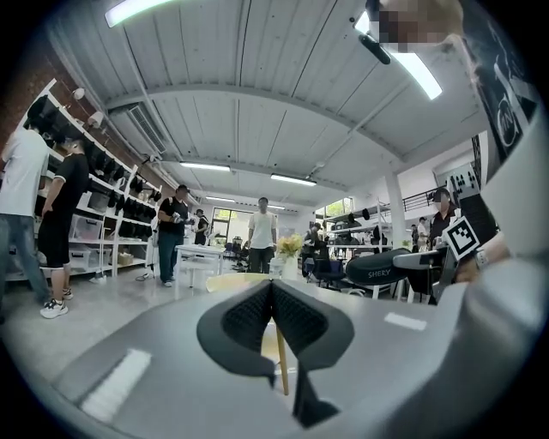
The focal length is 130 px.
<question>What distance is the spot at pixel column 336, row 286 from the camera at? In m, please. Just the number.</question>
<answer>2.745</answer>
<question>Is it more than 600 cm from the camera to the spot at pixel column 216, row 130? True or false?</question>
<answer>false</answer>
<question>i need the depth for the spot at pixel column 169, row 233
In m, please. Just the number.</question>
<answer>1.942</answer>
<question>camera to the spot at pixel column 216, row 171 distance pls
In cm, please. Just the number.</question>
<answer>376.9</answer>
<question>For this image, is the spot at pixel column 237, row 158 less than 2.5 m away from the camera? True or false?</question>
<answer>false</answer>
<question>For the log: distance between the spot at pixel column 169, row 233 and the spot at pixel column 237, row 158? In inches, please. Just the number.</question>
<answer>93.7</answer>
